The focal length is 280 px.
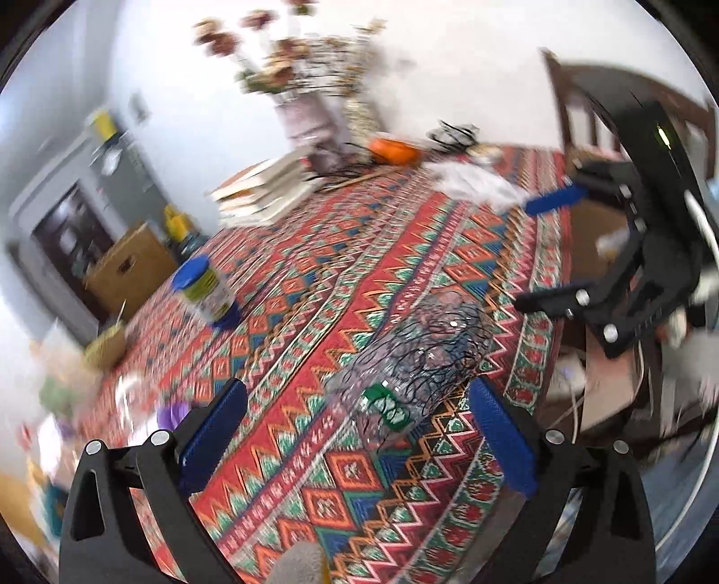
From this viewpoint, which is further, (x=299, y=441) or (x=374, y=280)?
(x=374, y=280)

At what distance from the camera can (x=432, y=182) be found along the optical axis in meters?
0.440

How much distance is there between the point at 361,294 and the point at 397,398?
16.5 centimetres

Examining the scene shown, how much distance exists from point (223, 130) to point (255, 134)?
263 mm

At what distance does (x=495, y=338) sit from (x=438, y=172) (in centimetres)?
32.2

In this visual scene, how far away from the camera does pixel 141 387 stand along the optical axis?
0.245m

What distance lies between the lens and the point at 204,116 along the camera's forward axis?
1.025 m

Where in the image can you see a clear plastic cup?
[418, 364]

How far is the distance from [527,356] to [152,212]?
10.645ft

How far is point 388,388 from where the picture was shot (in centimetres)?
15.1

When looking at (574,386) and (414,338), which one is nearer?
(414,338)

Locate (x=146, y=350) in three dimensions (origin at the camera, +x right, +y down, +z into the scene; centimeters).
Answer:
(-39.6, 9.1, 40.5)

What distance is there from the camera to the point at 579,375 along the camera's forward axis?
0.364 m

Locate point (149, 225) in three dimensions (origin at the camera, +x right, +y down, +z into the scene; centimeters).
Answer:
(-86.7, -32.0, 88.5)

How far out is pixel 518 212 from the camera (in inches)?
12.14

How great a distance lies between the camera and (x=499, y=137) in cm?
48.4

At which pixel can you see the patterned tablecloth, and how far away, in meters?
(315, 279), 0.351 meters

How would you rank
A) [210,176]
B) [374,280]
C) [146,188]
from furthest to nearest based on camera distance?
[146,188]
[210,176]
[374,280]

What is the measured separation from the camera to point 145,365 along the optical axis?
369 millimetres
